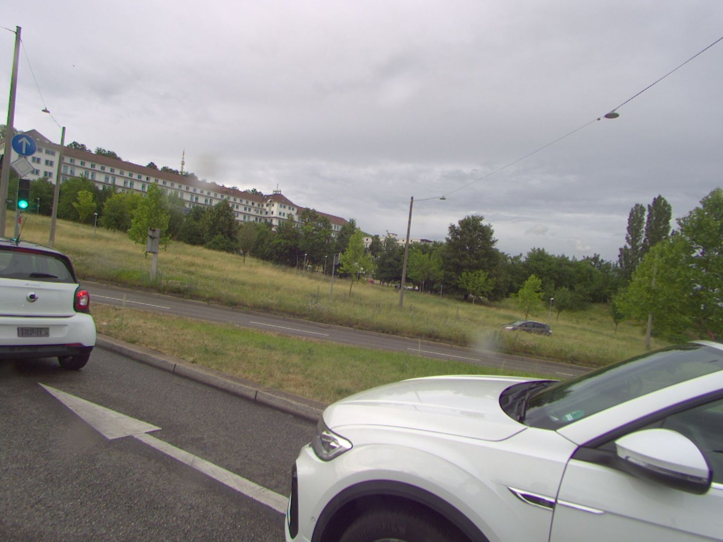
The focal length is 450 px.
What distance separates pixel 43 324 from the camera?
4854mm

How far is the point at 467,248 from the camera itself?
78531 mm

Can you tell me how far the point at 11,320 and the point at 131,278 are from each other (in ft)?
56.9

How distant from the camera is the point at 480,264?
75222 millimetres

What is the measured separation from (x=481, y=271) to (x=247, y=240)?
3544 cm

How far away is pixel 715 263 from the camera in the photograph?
87.5ft

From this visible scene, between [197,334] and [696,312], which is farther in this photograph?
[696,312]

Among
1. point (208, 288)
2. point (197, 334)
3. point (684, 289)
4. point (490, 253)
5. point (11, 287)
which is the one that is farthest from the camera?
point (490, 253)

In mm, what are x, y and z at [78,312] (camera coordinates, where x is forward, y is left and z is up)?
(5336, 3496, -489)

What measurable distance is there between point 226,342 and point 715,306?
27954 millimetres

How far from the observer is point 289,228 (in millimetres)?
79392

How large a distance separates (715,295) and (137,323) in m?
29.0

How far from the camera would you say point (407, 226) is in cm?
4315

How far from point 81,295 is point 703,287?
34.7 meters

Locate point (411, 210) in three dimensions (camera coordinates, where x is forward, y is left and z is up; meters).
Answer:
(43.27, -4.83, 5.57)

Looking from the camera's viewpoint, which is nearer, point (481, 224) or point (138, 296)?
point (138, 296)

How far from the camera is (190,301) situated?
1974cm

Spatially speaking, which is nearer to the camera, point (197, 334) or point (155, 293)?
point (197, 334)

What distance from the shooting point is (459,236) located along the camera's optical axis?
77885 mm

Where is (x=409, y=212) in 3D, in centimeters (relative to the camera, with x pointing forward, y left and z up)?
(4325, -456, 534)

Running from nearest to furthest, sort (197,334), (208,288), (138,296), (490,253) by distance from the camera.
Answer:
(197,334) → (138,296) → (208,288) → (490,253)

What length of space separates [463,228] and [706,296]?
55.4m

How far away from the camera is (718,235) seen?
26.2 m
